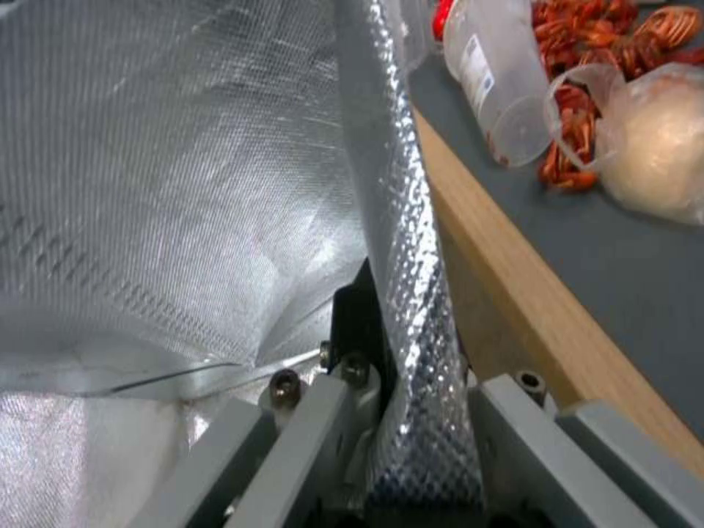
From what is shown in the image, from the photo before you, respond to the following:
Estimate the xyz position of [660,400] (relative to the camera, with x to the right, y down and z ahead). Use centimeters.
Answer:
(16.5, 5.5, 19.0)

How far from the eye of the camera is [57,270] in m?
0.136

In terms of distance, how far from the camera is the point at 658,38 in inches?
14.31

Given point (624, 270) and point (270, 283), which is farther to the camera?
point (624, 270)

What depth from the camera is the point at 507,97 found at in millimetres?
290

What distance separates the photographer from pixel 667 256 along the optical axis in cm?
24.0

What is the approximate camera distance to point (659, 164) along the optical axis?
0.236 m

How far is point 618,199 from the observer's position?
0.260 m

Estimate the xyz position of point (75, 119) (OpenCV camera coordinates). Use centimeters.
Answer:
(-9.4, -3.7, 11.9)

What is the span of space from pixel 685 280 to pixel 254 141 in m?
0.271

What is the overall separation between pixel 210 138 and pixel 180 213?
0.029 meters

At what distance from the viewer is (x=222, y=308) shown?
18.2 centimetres

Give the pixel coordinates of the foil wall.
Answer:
(411,242)

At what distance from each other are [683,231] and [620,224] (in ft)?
0.122

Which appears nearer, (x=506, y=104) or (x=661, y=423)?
(x=661, y=423)

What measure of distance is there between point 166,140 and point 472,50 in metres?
0.289

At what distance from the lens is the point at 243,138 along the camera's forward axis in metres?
0.144

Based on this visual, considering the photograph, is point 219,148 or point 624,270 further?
point 624,270
